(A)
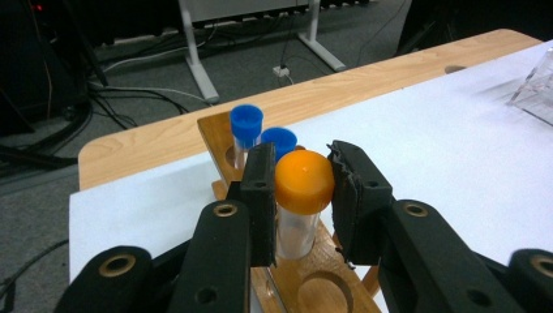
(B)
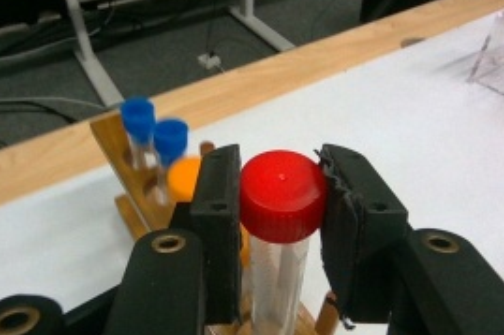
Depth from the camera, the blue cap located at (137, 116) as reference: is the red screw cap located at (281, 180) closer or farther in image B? closer
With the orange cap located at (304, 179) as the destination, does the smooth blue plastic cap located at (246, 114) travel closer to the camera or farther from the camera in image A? closer
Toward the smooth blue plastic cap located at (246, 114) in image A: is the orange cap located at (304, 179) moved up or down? up
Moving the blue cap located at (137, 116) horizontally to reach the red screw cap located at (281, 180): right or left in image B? right
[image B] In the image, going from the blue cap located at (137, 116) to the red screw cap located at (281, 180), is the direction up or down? down
